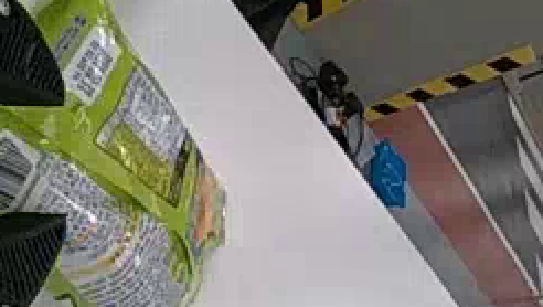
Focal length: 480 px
The spot at [327, 93] lies at roughly two hundred twenty-four centimetres from the camera.
The spot at [526, 180] sits five hundred ninety-four centimetres from the camera.
Of the spot at [537, 144] and the spot at [314, 1], the camera is closer to the spot at [314, 1].
The depth of the spot at [360, 113] is two hundred thirty-nine centimetres.
The vector from the spot at [526, 180] to the spot at [537, 144] has a length of one hundred seventy-eight centimetres.
